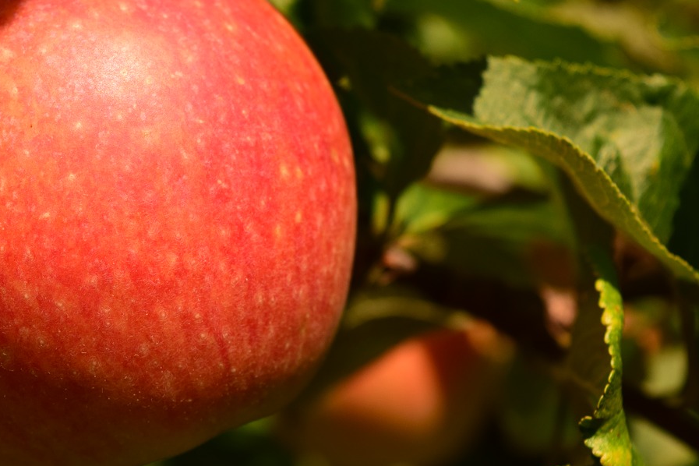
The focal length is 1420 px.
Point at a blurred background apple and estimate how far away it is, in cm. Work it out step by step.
Position in the image: (403, 409)
Edges: (307, 459), (506, 354)
Size in the image = √((506 - 307)² + (459 - 354)²) = 225 px
True size ≈ 6.1 cm
Distance from the camera = focal length · true size / size in the image = 1420 · 6.1 / 225 = 38.5 cm
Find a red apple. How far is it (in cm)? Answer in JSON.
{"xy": [79, 216], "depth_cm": 20.0}
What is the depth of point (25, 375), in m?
0.206
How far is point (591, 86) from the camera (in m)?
0.244
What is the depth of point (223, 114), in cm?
20.8
